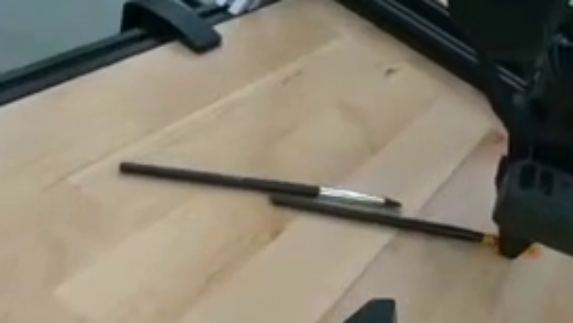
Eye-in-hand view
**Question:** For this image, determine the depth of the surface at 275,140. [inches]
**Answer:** Depth: 17.0 in.

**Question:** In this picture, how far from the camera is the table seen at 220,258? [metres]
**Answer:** 0.344 m or so.

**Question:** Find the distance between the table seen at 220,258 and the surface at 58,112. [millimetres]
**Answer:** Straight line: 122 mm.

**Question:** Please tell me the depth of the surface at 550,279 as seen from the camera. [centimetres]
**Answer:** Looks like 39.9 cm.

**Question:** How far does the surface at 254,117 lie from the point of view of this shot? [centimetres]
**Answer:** About 44.3 cm.

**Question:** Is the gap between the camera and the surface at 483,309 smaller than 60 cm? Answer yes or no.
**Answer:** Yes

